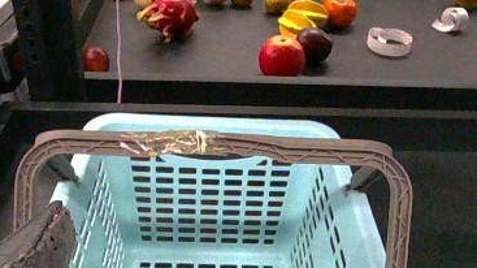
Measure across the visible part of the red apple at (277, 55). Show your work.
Real size ≈ 9.6 cm
Edges: (259, 55), (304, 55)
Size in pixels = 304 − 259 = 45 px
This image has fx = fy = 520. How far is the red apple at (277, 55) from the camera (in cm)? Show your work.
Depth = focal length × real size ÷ size in pixels = 520 × 9.6 ÷ 45 = 110.9 cm
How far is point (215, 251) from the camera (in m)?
0.706
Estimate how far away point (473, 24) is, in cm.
143.4
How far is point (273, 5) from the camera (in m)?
1.413
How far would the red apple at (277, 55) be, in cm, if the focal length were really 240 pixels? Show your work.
Depth = focal length × real size ÷ size in pixels = 240 × 9.6 ÷ 45 = 51.2 cm
